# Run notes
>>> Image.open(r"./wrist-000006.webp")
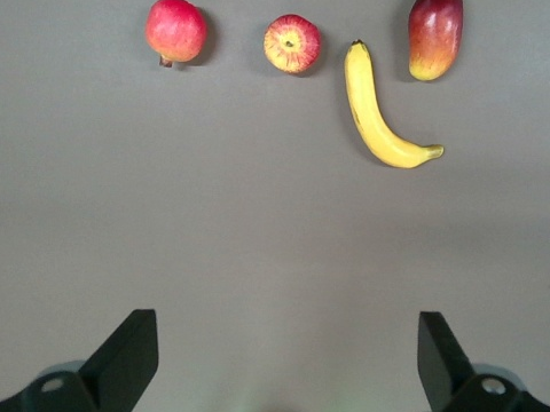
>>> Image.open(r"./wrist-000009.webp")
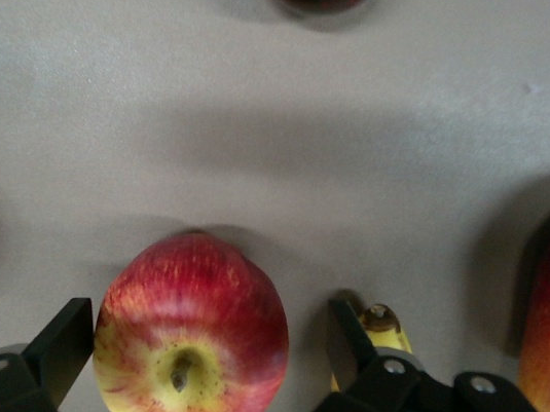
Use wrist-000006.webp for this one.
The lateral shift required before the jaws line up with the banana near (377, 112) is 91mm to the right.
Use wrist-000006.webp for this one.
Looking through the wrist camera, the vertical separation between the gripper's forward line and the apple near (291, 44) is 180mm up.
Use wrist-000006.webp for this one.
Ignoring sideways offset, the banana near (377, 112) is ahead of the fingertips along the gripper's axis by 430mm.
